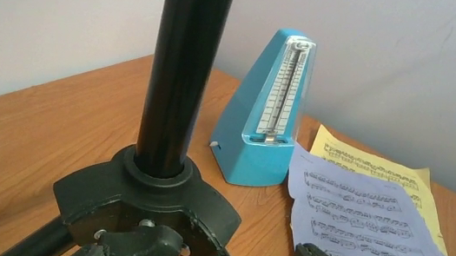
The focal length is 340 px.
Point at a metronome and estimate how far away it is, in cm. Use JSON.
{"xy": [255, 131], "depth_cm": 44.0}
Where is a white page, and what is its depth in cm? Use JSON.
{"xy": [362, 219], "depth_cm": 46.6}
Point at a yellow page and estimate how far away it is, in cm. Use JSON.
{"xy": [327, 147], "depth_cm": 60.5}
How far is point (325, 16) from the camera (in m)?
0.65
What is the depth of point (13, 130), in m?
0.43
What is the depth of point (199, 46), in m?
0.10
